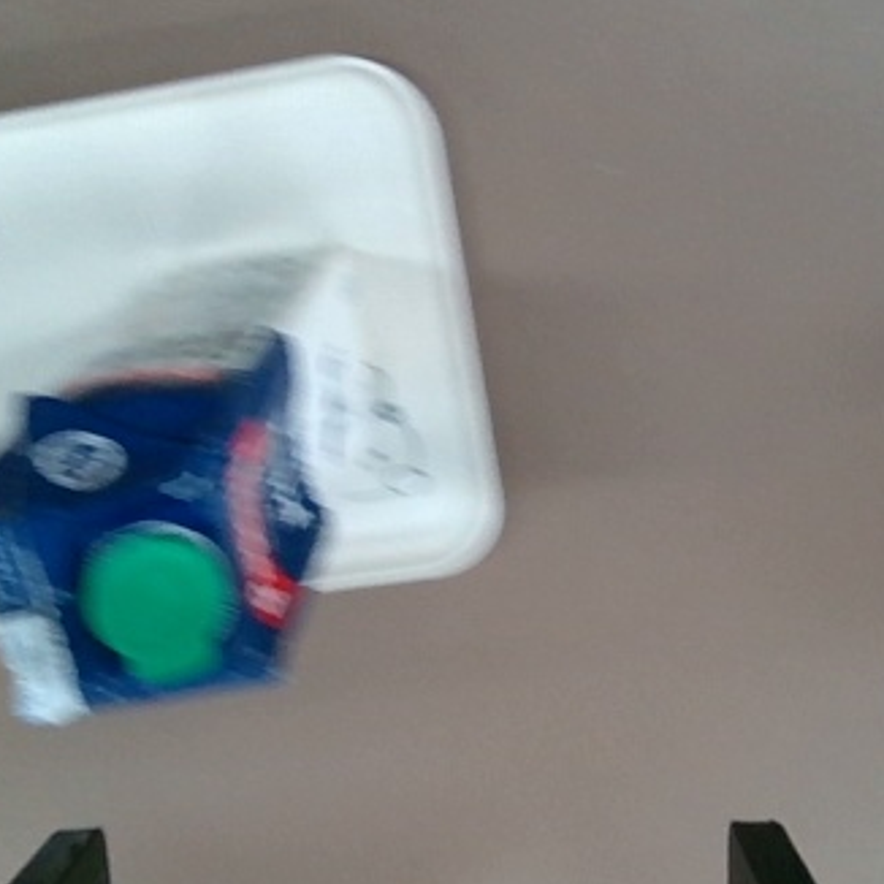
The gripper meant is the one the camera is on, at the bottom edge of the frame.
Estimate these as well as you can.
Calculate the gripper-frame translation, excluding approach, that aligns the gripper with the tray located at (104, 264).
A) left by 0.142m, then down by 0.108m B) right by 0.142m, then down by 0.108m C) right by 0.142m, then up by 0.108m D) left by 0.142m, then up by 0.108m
D) left by 0.142m, then up by 0.108m
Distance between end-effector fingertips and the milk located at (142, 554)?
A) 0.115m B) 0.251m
A) 0.115m
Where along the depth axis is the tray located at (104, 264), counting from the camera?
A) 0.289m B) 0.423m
B) 0.423m
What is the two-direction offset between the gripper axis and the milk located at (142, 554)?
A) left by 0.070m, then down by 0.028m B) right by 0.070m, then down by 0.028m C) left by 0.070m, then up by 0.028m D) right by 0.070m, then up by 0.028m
C) left by 0.070m, then up by 0.028m
